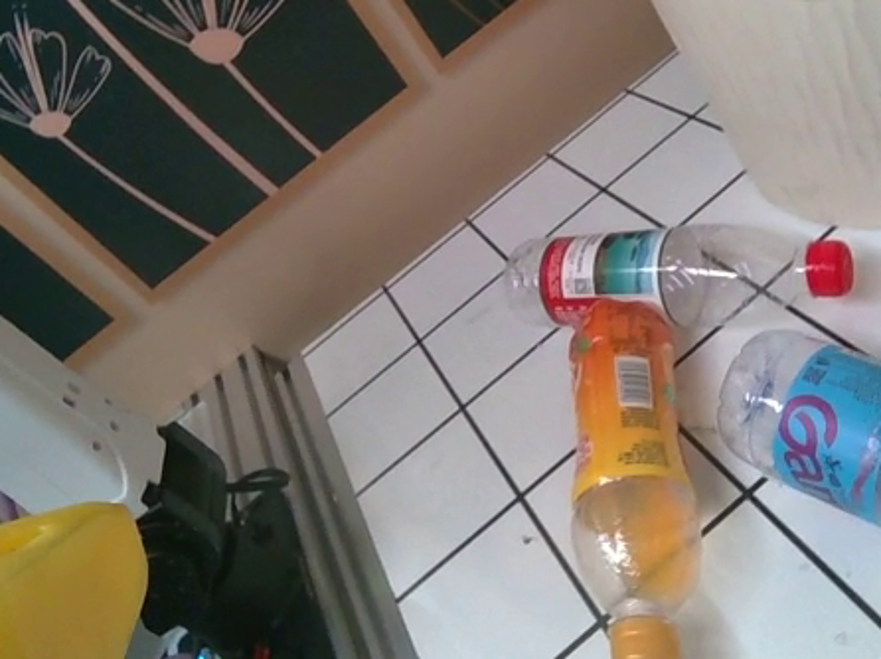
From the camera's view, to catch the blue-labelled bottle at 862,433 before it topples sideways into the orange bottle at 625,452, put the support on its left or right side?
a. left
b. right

a

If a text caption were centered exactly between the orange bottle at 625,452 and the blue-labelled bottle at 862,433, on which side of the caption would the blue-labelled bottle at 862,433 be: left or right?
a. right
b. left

a

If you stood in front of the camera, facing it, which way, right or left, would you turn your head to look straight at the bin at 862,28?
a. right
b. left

b

